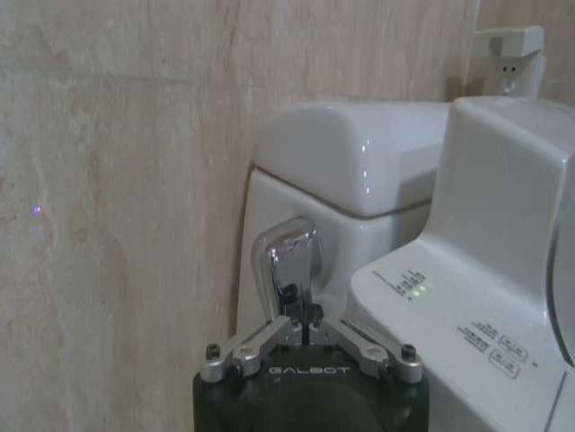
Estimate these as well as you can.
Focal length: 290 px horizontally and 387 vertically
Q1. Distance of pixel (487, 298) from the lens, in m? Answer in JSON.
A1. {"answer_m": 0.17}

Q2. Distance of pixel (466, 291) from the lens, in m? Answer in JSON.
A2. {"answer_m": 0.18}

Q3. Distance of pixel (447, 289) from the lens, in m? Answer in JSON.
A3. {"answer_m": 0.18}

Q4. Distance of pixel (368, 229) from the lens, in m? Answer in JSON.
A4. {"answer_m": 0.22}

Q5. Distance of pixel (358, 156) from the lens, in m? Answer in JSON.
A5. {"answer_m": 0.21}

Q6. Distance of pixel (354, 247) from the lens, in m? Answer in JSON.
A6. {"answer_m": 0.22}

